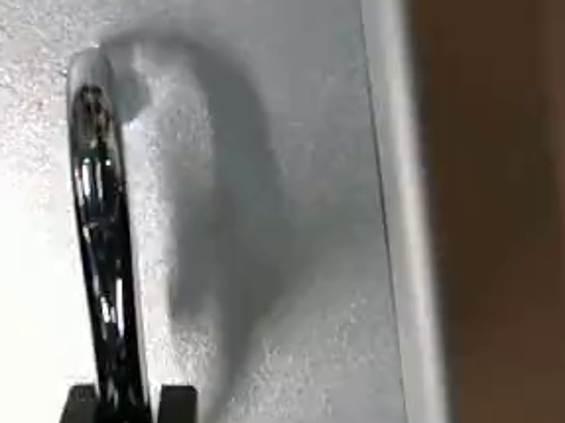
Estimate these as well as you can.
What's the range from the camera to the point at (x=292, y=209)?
Maybe 18.7 cm.
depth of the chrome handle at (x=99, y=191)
I'd estimate 13.7 cm.
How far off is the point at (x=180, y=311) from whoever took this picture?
That's 19.0 cm.
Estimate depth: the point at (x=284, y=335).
Depth: 19.4 cm.
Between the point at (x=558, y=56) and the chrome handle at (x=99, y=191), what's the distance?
~26.4 cm
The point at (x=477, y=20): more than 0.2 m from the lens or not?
yes
